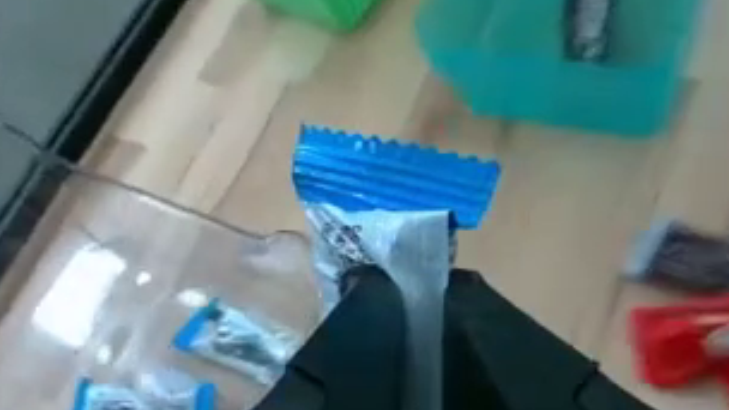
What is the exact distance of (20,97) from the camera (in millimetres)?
2000

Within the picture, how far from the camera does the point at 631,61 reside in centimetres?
40.2

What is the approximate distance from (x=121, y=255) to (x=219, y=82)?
0.425ft

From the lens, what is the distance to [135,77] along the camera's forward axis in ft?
1.772

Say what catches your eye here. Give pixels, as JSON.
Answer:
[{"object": "blue-and-white candy bar", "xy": [392, 212]}]

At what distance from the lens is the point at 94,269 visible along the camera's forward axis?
465 millimetres

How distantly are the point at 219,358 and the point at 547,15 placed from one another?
25.9 cm

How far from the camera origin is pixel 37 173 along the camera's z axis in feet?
1.647

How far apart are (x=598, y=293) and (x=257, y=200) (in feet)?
0.645

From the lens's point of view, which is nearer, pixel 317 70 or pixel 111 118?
pixel 317 70

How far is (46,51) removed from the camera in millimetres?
2061

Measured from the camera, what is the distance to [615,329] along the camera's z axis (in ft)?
1.117

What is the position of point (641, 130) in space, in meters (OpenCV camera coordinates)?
(0.132, -0.036, 0.373)

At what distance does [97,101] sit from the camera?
20.57 inches

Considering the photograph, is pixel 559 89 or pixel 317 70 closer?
pixel 559 89

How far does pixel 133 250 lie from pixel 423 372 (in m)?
0.396

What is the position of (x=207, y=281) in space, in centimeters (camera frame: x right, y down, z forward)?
(-8.7, 4.2, 43.0)

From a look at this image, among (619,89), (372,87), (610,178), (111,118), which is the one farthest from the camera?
(111,118)
